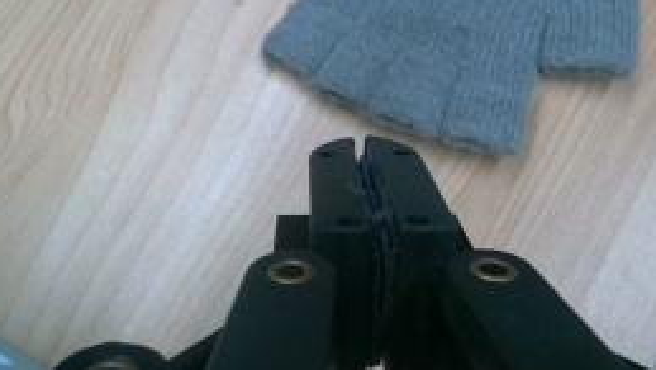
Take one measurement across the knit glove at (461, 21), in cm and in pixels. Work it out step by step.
Actual size ≈ 12.4 cm
Edges: (279, 21), (637, 21)
Size in the image = 637 − 279 = 358 px
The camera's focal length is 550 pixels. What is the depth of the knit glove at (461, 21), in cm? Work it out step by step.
Distance = focal length × actual size / size in the image = 550 × 12.4 / 358 = 19.1 cm
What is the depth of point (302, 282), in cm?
7.5
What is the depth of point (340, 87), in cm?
18.8
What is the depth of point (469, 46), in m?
0.189
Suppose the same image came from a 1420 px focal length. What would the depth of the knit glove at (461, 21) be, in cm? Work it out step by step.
Distance = focal length × actual size / size in the image = 1420 × 12.4 / 358 = 49.2 cm
